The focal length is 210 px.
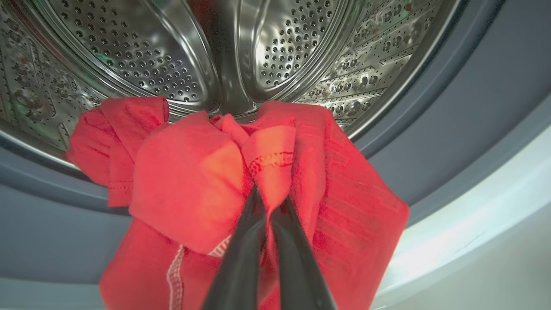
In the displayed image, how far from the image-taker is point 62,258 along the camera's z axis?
124 millimetres

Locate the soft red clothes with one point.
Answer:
(189, 172)

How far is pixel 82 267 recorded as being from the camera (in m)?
0.127
